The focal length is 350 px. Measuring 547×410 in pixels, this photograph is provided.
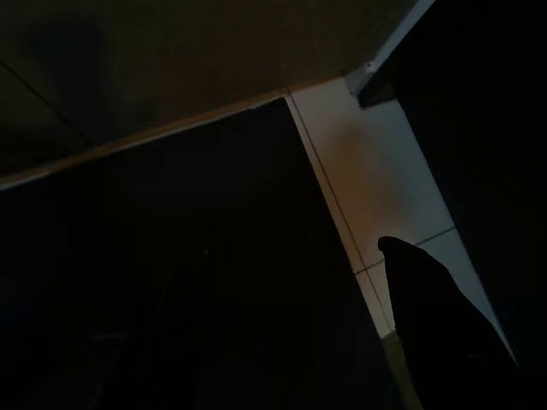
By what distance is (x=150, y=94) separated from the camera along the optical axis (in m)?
0.55

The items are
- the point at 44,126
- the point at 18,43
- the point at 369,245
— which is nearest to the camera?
the point at 18,43

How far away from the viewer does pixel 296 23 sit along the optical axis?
501mm

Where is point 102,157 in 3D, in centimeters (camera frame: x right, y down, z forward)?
(-34.2, -7.3, 66.7)

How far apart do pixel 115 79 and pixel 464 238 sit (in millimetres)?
724

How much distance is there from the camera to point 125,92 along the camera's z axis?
1.717 ft

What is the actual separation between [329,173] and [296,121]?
136mm

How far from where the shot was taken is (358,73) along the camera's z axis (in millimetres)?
747

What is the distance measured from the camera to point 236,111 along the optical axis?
2.390 feet

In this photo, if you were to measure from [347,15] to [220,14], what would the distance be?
210 millimetres

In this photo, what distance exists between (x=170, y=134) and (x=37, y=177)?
0.26m

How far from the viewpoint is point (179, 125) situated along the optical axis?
697 mm

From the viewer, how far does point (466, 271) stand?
73.2 cm

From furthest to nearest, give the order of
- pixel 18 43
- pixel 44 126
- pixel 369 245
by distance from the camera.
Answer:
pixel 369 245 > pixel 44 126 > pixel 18 43

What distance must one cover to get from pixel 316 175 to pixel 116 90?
414 millimetres

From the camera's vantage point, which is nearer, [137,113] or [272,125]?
[137,113]

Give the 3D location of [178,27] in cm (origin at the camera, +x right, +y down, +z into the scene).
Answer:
(-12.2, -20.7, 42.3)

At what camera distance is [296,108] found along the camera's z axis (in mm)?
763

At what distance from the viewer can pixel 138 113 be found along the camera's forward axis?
0.60 metres

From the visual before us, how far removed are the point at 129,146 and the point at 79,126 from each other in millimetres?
117

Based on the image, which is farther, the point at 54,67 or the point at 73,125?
the point at 73,125

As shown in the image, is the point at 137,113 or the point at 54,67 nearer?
the point at 54,67

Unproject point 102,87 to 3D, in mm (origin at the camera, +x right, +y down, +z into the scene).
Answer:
(-249, -153, 487)
